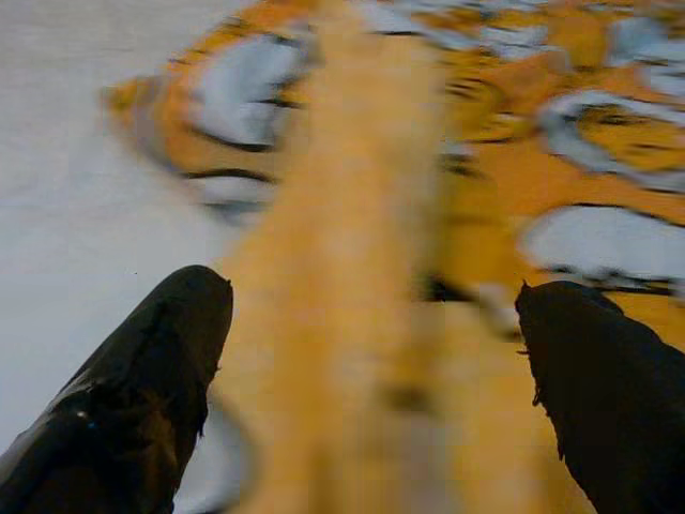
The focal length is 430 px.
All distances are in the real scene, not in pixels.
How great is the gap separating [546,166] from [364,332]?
0.259 meters

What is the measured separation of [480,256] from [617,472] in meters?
0.150

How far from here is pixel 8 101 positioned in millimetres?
454

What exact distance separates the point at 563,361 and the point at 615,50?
0.646 metres

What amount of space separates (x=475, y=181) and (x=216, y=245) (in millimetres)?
169

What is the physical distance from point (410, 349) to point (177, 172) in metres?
0.264

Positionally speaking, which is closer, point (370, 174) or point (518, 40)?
point (370, 174)

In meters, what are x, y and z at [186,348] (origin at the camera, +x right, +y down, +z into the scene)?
(-0.028, 0.016, 0.075)

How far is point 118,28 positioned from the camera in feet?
2.130

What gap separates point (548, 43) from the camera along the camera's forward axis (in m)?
0.601

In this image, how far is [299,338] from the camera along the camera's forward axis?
180 millimetres

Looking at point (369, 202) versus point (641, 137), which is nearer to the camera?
point (369, 202)

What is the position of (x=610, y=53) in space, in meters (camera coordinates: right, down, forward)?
(0.342, -0.263, 0.562)

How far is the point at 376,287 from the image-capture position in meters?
0.192

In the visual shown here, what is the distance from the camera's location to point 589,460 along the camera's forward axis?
7.4 centimetres

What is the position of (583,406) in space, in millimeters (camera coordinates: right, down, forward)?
(42, 26, 77)

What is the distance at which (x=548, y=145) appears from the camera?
38.5 cm

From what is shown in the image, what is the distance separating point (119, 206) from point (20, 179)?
0.326 ft

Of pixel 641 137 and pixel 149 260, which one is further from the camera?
pixel 641 137

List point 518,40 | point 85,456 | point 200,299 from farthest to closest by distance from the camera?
1. point 518,40
2. point 200,299
3. point 85,456

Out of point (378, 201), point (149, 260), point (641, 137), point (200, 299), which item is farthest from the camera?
point (641, 137)

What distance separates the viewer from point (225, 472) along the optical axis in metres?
0.155

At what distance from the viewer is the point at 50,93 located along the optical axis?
1.547 ft
